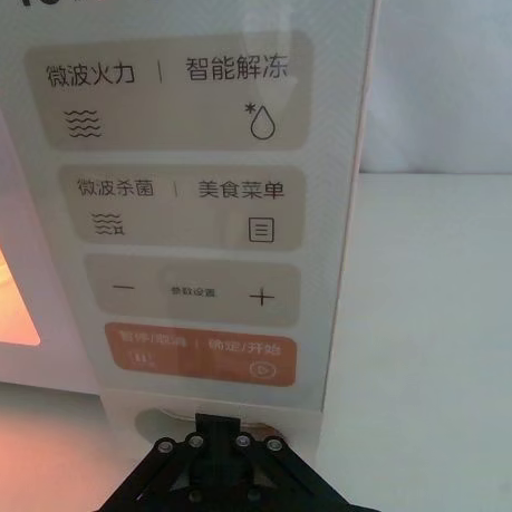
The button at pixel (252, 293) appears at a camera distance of 11.6 centimeters.
